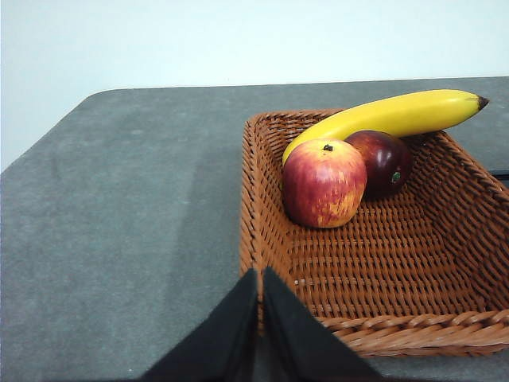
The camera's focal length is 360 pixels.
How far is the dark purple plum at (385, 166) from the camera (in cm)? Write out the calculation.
Physical size: about 6.0 cm
Opposite edges: (371, 130), (395, 189)
Apparent size = sqrt((395 - 371)^2 + (189 - 130)^2) = 64 px
Depth = focal length * physical size / apparent size = 360 * 6.0 / 64 = 33.8 cm
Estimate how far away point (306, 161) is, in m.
0.286
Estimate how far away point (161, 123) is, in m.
0.556
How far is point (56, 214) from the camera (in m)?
0.361
